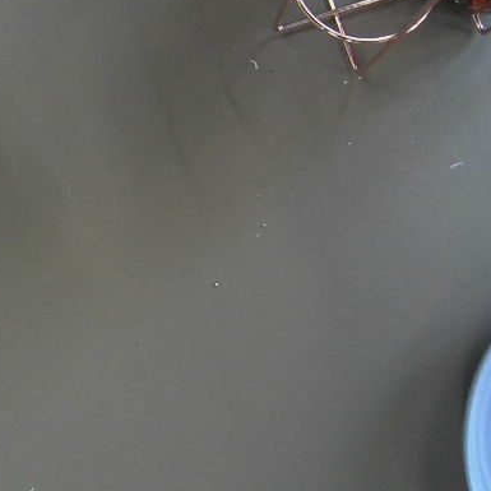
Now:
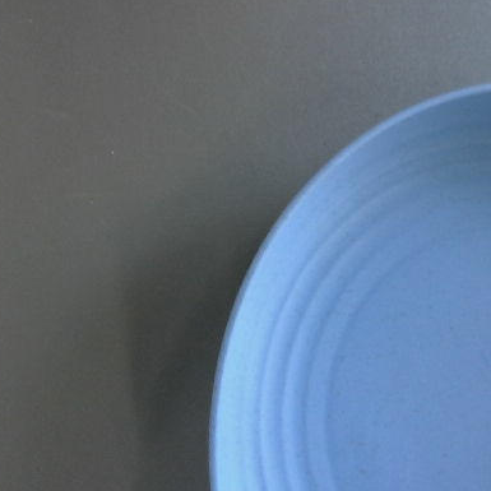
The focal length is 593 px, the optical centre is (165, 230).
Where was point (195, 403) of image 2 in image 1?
[432, 446]
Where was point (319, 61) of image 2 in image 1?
[470, 258]
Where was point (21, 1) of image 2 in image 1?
[310, 254]
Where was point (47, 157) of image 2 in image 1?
[337, 332]
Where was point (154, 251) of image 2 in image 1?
[399, 372]
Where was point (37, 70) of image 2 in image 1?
[324, 288]
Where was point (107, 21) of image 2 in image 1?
[355, 256]
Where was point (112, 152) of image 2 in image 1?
[369, 324]
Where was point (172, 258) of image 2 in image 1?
[409, 374]
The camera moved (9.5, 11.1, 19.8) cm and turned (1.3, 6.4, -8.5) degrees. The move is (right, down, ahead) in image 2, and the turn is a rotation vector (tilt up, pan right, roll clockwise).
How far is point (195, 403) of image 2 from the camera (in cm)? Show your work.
Same point in image 1: (432, 446)
Lens distortion: small
Without the rotation = (432, 446) rotated by (-1.3, -6.4, 8.5) degrees = (324, 484)
Disparity in x = 324 - 195 = 129 px
Pixels from centre = 324 - 165 = 159 px
Depth = (focal length × move right - pixels from centre × move ahead) / disparity = (593 × 9.5 - 159 × 19.8) / 129 = (5633.5 - 3148.2) / 129 = 2485.3 / 129 = 19.3 cm
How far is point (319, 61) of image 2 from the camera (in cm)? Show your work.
Same point in image 1: (470, 258)
Lens distortion: small
Without the rotation = (470, 258) rotated by (-1.3, -6.4, 8.5) degrees = (383, 308)
Disparity in y = 308 - 61 = 247 px
Pixels from centre = 308 - 230 = 78 px
Depth = (focal length × move down - pixels from centre × move ahead) / disparity = (593 × 11.1 - 78 × 19.8) / 247 = (6582.3 - 1544.4) / 247 = 5037.9 / 247 = 20.4 cm
